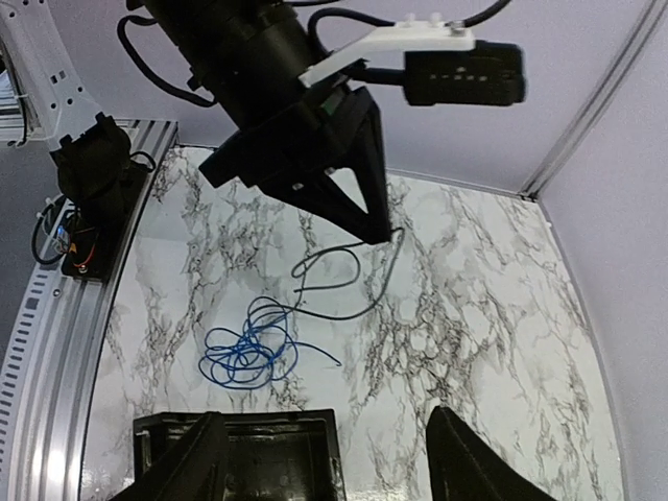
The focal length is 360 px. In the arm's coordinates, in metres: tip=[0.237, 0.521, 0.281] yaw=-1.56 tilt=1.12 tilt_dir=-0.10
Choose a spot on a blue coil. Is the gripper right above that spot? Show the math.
Blue coil: pixel (247, 350)
Spot straight below the gripper: (271, 466)
Gap right in the image ≈ -0.031 m
Gap up in the image ≈ 0.123 m
Image right, in the arm's axes = (cos(yaw), sin(yaw)) = (cos(-1.56), sin(-1.56)) = (0.011, -1.000)
Image up, in the arm's axes = (-sin(yaw), cos(yaw)) = (1.000, 0.011)
Move = gap right × image right + gap up × image up = -0.031 × (0.011, -1.000) + 0.123 × (1.000, 0.011) = (0.123, 0.032) m
Target = tip + move = (0.237, 0.521) + (0.123, 0.032) = (0.360, 0.553) m
Length of the move = √(0.123² + 0.032²) = 0.127 m
Lined up (within 0.02 m)? 0.127 ≥ 0.02, so no
